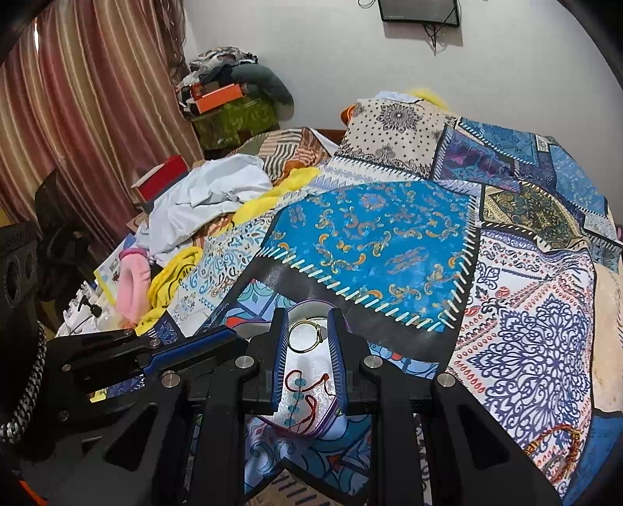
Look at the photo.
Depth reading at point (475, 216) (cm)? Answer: 25.9
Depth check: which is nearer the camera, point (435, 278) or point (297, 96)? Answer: point (435, 278)
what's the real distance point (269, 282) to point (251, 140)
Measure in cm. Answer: 103.2
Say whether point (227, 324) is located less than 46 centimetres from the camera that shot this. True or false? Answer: true
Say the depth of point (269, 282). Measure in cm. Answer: 23.0
